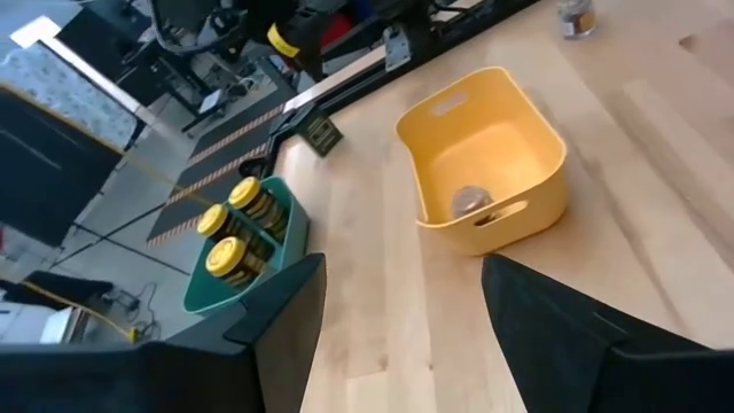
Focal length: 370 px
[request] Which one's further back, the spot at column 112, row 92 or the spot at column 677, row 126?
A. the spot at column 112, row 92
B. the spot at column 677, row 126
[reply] A
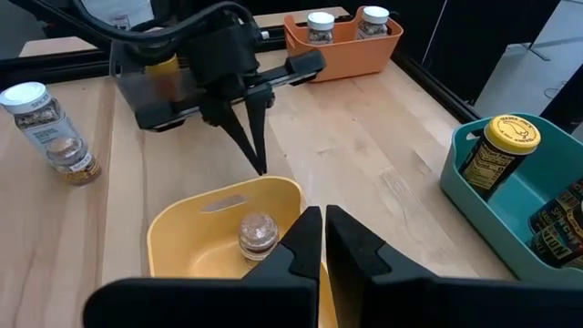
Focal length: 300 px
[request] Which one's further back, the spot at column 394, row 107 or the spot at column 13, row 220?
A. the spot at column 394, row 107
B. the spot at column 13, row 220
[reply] A
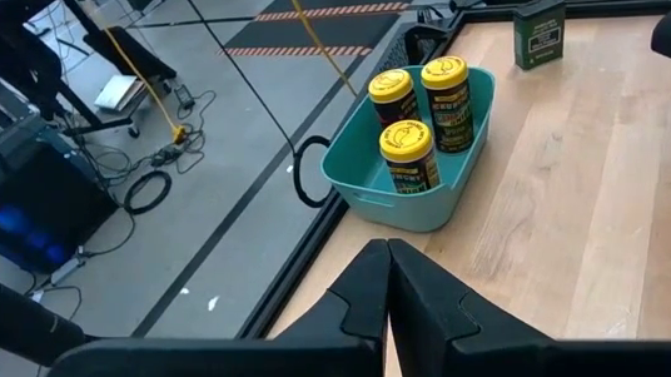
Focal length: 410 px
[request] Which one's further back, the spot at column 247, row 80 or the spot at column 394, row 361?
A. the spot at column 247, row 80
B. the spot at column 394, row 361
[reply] A
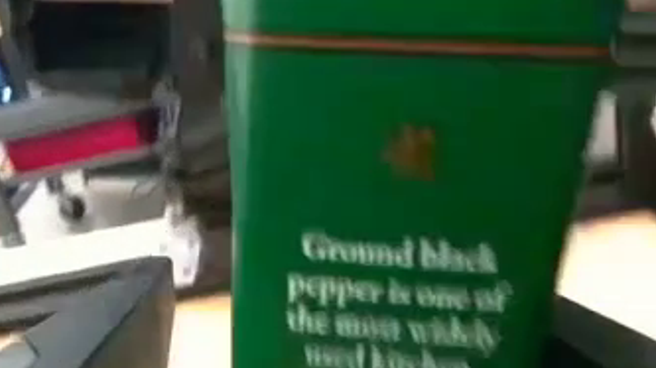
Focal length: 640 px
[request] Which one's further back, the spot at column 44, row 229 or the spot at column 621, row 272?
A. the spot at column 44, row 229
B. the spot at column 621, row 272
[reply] A
